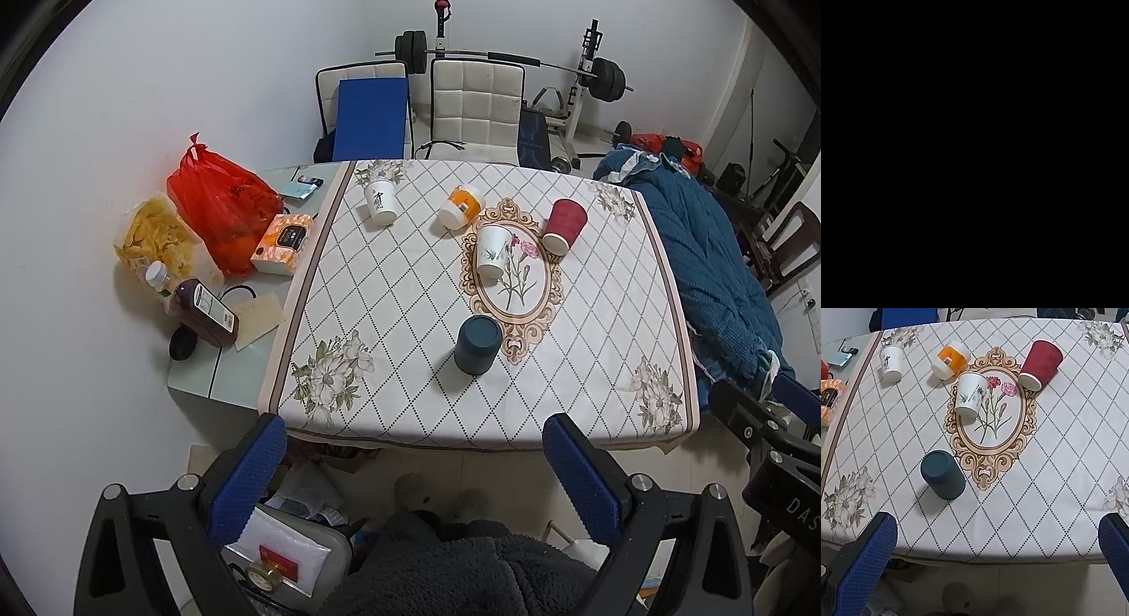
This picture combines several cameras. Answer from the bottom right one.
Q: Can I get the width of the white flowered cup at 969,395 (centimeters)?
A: 6.0 cm
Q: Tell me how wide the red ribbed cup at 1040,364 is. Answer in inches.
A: 3.2 in
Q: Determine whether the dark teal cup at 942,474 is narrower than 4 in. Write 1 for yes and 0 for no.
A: 1
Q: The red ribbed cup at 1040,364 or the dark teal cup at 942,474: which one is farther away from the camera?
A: the red ribbed cup
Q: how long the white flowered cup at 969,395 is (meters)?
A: 0.111 m
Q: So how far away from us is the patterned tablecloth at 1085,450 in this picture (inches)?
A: 22.3 in
